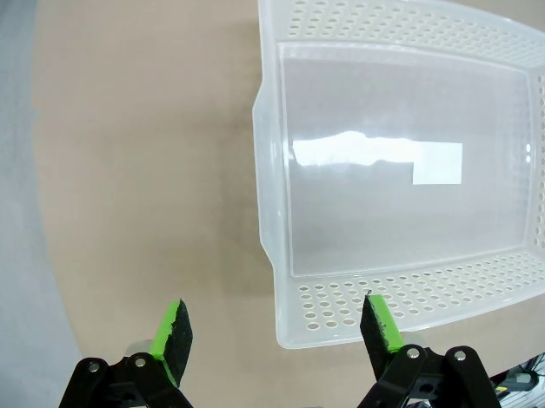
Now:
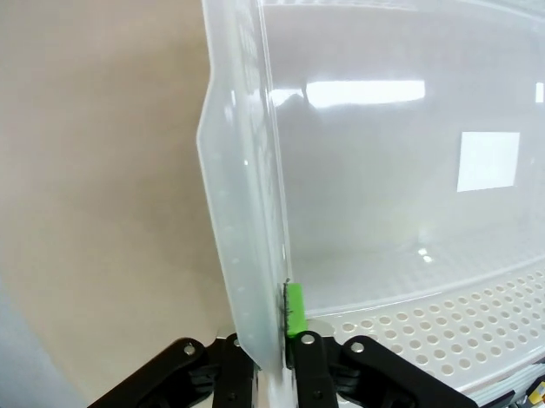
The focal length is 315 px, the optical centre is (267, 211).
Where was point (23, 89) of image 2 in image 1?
[111, 85]
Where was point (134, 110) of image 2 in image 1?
[195, 111]
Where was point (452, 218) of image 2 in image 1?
[410, 204]
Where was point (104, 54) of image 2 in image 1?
[178, 71]
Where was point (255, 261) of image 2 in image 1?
[276, 177]
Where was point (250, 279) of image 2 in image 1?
[272, 188]
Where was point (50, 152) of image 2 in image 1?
[125, 132]
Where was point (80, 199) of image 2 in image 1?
[142, 169]
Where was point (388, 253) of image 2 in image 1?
[362, 228]
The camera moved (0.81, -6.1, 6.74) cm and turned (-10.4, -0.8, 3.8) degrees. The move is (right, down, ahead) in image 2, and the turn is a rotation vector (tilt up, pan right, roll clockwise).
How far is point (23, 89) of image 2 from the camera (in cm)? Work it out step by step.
In image 1: (111, 85)
Lens distortion: too large to triangulate
Depth by eye ≈ 13.0 cm
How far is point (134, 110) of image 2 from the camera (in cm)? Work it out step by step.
In image 1: (195, 111)
Lens distortion: too large to triangulate
Depth by eye ≈ 14.1 cm
